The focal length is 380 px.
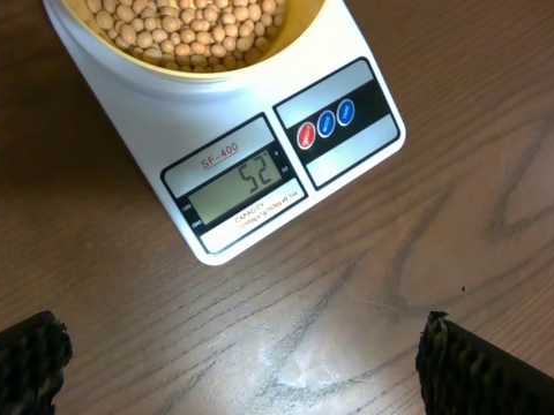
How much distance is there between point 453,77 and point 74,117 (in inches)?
9.86

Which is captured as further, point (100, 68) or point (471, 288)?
point (471, 288)

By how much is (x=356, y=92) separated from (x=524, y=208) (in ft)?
0.525

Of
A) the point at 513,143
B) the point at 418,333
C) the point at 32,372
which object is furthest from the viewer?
the point at 513,143

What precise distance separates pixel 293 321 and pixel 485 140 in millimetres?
187

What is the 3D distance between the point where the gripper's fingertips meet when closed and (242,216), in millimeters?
121

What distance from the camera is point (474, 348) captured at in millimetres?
82

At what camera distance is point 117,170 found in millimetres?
210

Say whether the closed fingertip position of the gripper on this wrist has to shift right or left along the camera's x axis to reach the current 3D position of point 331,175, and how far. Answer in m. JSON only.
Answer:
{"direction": "right", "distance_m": 0.041}

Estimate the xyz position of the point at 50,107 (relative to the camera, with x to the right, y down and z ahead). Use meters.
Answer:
(-0.128, -0.056, 0.200)

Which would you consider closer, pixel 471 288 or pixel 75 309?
pixel 75 309

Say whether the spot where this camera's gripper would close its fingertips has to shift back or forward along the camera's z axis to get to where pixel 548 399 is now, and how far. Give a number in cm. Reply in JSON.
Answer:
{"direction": "back", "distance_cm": 3.1}

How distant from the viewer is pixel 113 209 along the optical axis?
0.209 metres

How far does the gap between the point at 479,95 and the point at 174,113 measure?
0.710 feet

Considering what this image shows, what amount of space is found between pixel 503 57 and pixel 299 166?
18.5 cm

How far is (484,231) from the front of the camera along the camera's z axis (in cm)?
27.6

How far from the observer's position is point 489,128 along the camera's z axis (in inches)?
10.98

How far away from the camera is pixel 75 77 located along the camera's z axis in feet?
0.671

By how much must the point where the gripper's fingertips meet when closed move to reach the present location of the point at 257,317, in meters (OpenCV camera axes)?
(-0.004, 0.034, 0.135)

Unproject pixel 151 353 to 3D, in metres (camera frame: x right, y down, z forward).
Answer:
(-0.073, 0.085, 0.213)

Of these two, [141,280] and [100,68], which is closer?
[100,68]

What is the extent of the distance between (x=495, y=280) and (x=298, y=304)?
148 mm

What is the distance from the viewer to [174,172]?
0.646 ft

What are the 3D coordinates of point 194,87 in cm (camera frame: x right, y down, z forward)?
(-4.2, -6.0, 18.5)

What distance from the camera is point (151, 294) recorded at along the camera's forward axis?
0.213 metres

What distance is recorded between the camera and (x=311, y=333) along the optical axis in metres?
0.239

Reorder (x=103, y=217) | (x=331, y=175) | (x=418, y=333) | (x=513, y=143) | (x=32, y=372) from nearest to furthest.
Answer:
(x=32, y=372), (x=103, y=217), (x=331, y=175), (x=418, y=333), (x=513, y=143)
